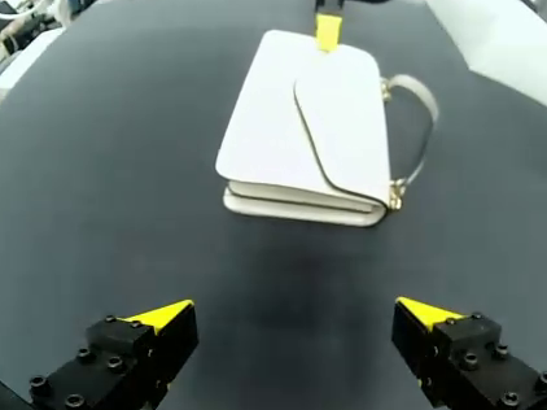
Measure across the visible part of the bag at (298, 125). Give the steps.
True span ≈ 12.8 cm
Edge pixels: (229, 118), (387, 136)
Apparent span = √((387 - 229)² + (136 - 118)²) = 159 px
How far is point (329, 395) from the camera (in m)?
0.171
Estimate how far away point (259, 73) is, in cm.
23.3
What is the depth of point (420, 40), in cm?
41.2
